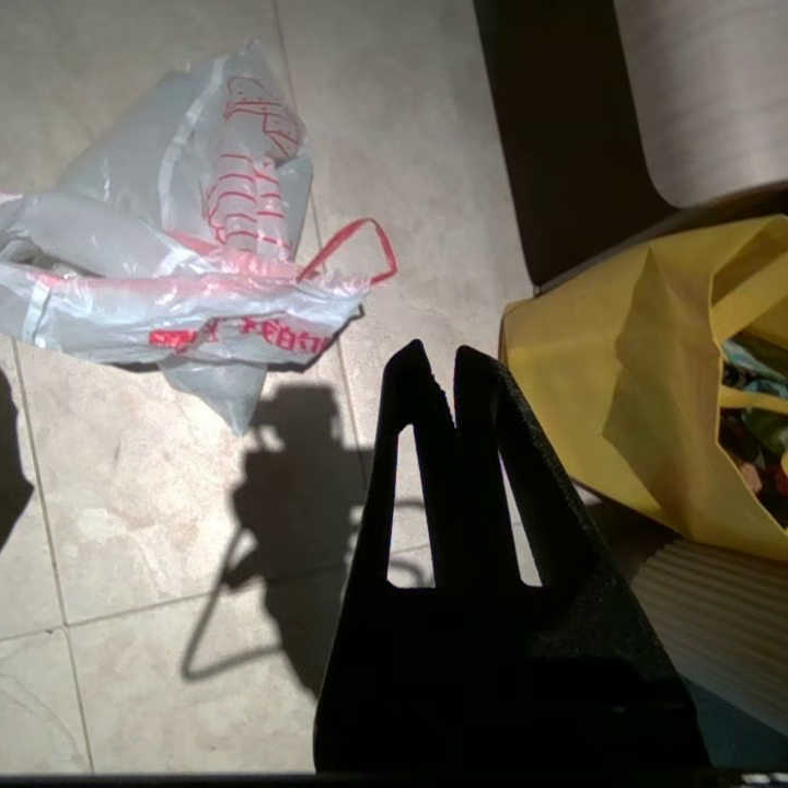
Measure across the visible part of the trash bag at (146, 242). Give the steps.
Real size ≈ 26.1 cm
Edges: (84, 152), (256, 399)
Apparent size = √((256 − 84)² + (399 − 152)²) = 301 px
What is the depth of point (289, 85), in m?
0.698
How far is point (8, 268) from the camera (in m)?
0.466
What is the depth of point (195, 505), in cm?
69.4
